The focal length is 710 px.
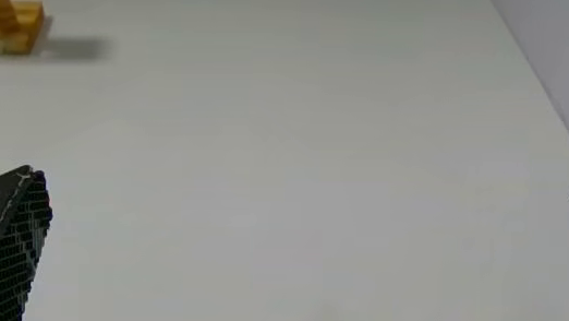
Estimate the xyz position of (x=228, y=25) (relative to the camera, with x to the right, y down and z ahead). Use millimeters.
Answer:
(-48, -111, 600)

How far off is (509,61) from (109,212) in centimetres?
34.8

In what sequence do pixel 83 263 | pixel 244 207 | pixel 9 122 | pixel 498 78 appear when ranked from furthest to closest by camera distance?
1. pixel 498 78
2. pixel 9 122
3. pixel 244 207
4. pixel 83 263

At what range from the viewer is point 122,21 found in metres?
0.595

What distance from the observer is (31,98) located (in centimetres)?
50.2

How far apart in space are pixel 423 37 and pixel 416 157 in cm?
16.4

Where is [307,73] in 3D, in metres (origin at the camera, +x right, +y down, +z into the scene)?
(0.017, -0.065, 0.551)

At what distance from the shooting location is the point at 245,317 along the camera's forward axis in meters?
0.363

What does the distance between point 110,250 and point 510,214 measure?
244 mm

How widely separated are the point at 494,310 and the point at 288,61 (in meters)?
0.266

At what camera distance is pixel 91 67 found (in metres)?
0.539

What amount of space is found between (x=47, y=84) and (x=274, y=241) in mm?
223

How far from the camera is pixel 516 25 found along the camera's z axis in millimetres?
612

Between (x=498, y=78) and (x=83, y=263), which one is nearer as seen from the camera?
(x=83, y=263)

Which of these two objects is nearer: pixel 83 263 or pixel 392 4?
pixel 83 263

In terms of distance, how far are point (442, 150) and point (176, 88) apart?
0.640 feet

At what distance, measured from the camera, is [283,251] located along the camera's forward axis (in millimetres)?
405

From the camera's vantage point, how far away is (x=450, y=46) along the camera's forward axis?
598 mm

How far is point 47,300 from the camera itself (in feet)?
1.191

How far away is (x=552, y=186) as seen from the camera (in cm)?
46.8

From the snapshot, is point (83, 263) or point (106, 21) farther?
point (106, 21)

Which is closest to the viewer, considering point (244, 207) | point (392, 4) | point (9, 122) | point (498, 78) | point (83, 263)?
point (83, 263)

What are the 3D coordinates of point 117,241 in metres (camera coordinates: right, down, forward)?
(-0.096, 0.047, 0.401)
